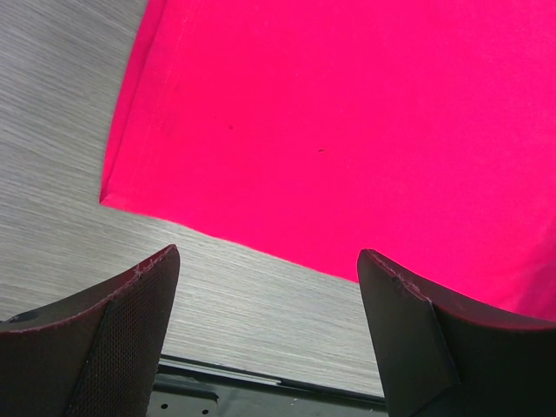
So which is further, the spot at <73, 380> or the spot at <258, 160>? Answer in a sentence.
=> It's the spot at <258, 160>.
is the spot at <88, 393> further away than 10 centimeters from cam
=> no
Which of the spot at <410, 132> or the spot at <405, 366> is the shorter distance from the camera? Tell me briefly.
=> Closer: the spot at <405, 366>
please estimate depth for the spot at <218, 170>
Tell me briefly.
=> Roughly 26.1 centimeters.
